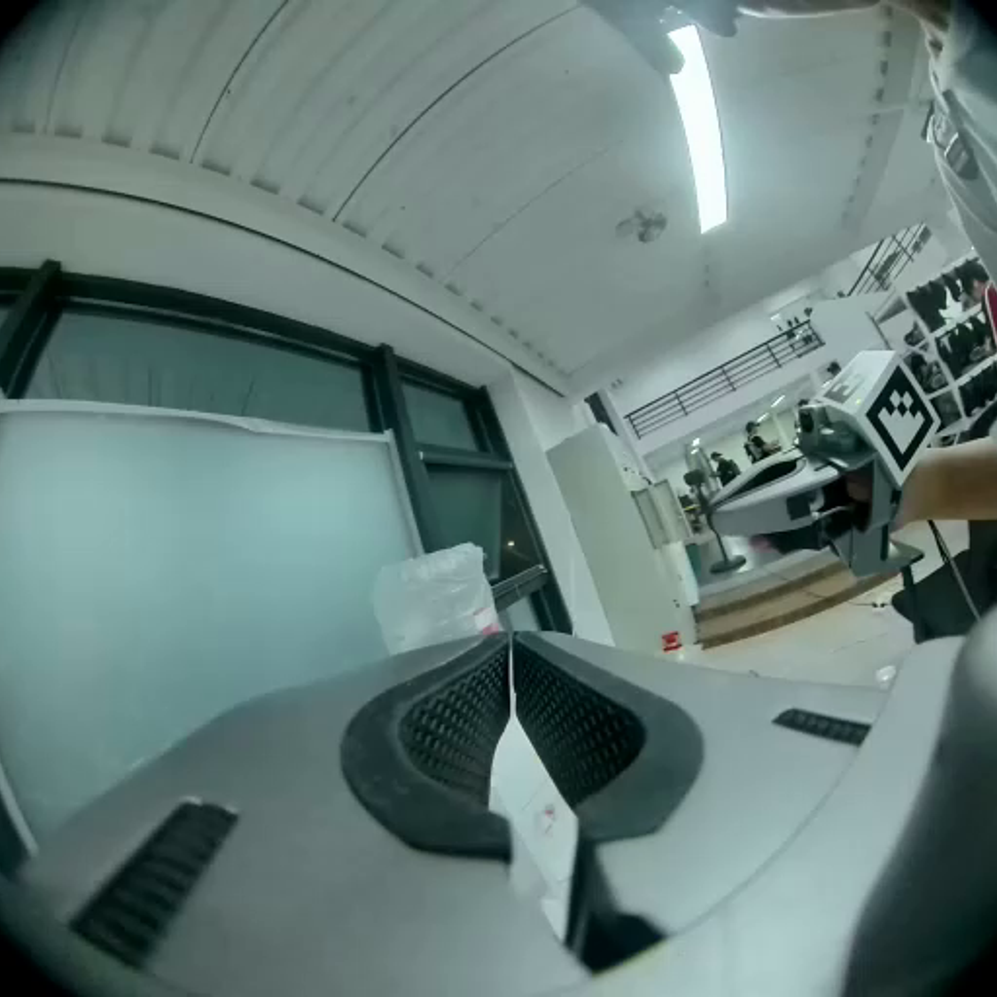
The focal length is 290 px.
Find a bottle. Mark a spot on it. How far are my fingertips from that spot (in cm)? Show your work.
Where the fingertips would meet: at (523, 628), depth ~ 11.0 cm
Bottle: at (437, 594), depth ~ 58.3 cm
Forward = object depth - fingertip depth = 58.3 - 11.0 = 47.3 cm
Right of the fingertips ~ -14.4 cm
Down from the fingertips ~ 15.6 cm
Distance = sqrt(forward**2 + right**2 + down**2) = sqrt(47.3**2 + (-14.4)**2 + 15.6**2) = 51.8 cm
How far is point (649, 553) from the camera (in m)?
1.594
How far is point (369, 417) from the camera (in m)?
1.402
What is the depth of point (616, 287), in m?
1.905
